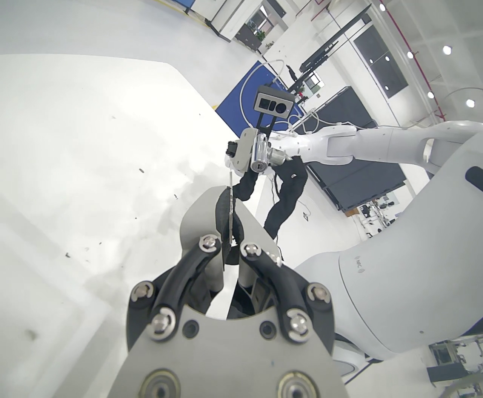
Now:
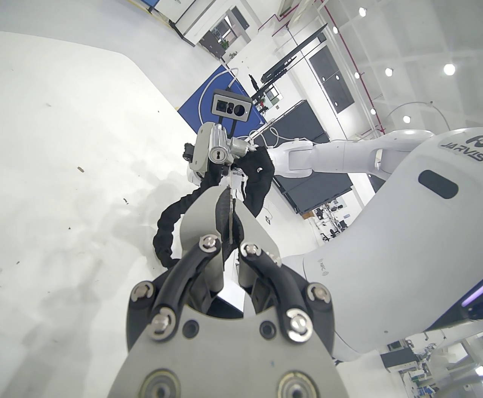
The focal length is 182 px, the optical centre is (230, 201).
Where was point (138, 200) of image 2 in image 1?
[185, 195]
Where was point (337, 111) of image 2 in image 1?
[388, 96]
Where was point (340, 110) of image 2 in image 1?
[392, 94]
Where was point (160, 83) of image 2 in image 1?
[198, 83]
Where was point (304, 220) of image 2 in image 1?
[347, 217]
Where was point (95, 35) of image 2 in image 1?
[139, 43]
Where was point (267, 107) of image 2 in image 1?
[306, 97]
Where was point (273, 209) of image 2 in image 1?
[312, 205]
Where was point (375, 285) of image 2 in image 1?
[413, 285]
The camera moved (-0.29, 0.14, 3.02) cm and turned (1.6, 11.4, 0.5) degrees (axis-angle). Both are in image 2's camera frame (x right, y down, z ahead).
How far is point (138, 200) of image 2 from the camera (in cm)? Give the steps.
Same point in image 1: (185, 195)
Lens distortion: small
Corrected for the turn = (185, 195) rotated by (-1.6, -11.4, -0.5) degrees = (144, 200)
Parallax in x = 144 - 138 = 6 px, too small to triangulate
Depth by eye ≈ 33.7 cm
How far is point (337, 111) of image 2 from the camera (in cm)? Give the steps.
Same point in image 1: (388, 96)
Lens distortion: too large to triangulate
Depth by eye ≈ 521.0 cm
